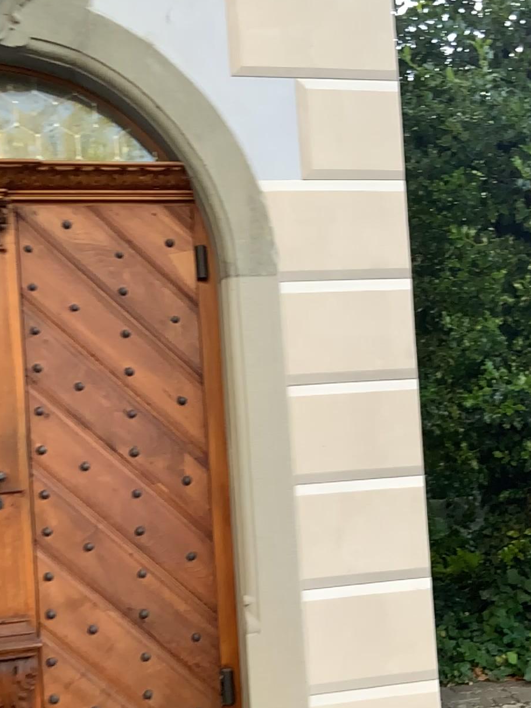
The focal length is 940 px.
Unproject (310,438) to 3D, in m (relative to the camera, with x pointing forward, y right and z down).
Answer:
(3.39, 0.16, 0.31)

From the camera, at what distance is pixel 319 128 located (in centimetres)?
351

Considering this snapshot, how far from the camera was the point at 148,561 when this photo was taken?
340 centimetres

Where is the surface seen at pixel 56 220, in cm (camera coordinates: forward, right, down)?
(343, -75, -48)

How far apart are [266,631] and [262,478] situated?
1.76 ft

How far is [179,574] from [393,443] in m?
0.92

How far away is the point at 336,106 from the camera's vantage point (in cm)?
353

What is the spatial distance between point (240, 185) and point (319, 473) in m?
1.08

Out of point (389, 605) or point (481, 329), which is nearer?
point (389, 605)

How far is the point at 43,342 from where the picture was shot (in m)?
3.40

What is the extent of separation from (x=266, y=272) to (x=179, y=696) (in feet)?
5.14

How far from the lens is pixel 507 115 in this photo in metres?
4.00

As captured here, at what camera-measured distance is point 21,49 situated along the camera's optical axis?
3310 mm

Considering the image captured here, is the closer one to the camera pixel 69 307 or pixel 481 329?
pixel 69 307

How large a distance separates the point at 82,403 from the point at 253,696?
1.20 m

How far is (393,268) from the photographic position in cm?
350

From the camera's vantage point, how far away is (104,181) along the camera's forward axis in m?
3.45

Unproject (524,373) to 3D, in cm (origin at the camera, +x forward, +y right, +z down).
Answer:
(423, 118, 9)

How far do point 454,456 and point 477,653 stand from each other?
0.99 metres

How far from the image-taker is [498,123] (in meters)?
4.06
